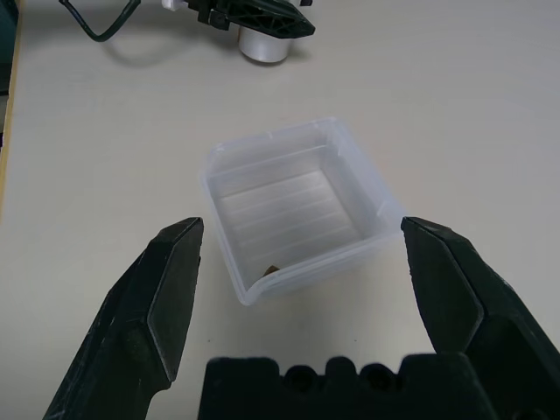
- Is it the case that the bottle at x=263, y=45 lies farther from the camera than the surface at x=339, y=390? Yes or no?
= Yes
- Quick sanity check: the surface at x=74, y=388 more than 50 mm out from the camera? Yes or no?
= Yes
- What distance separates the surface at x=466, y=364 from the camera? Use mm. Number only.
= 60
